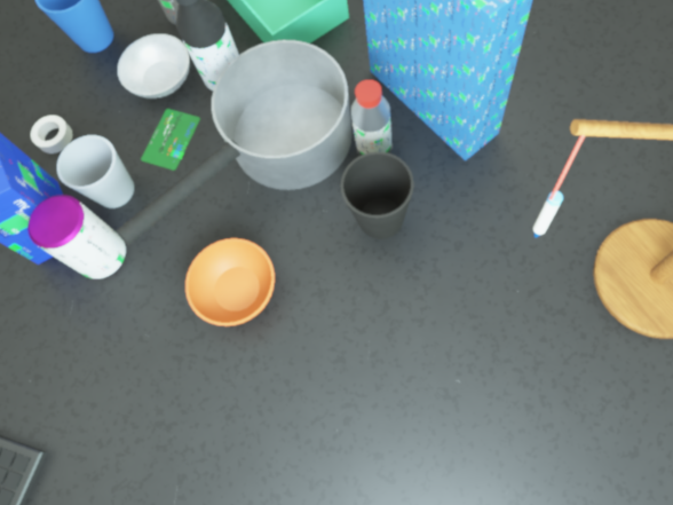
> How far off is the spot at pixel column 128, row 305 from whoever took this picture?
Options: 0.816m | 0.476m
0.816m
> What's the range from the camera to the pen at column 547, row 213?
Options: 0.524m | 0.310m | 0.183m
0.524m
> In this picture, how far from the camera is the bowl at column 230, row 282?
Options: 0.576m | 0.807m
0.807m
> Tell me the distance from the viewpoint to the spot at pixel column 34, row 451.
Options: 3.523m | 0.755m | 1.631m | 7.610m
0.755m
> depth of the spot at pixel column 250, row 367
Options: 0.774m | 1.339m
0.774m
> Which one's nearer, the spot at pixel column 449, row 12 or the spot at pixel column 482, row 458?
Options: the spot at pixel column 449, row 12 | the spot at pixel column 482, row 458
the spot at pixel column 449, row 12
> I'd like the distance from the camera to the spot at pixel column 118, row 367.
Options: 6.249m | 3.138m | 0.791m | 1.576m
0.791m
